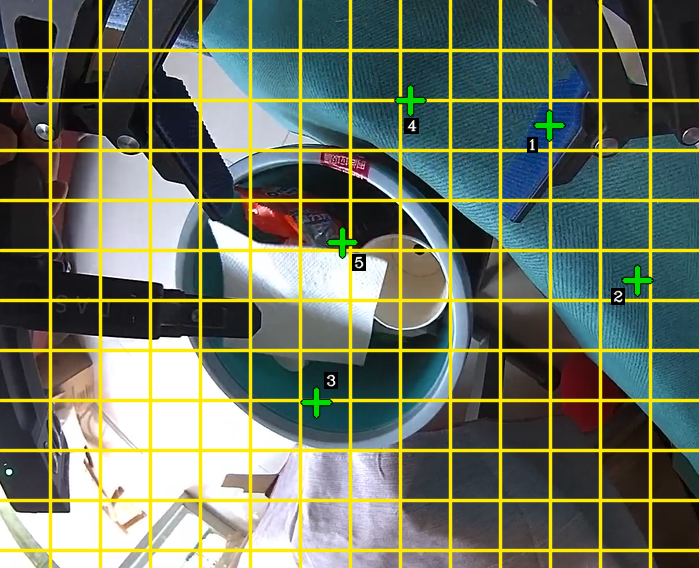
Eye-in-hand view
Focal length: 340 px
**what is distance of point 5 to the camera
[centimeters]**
23.3cm

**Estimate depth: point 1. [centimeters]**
7.4cm

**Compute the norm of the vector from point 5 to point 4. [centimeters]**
12.1cm

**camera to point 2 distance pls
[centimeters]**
11.0cm

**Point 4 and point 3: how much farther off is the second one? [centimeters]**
17.4cm

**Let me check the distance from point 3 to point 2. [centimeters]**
26.9cm

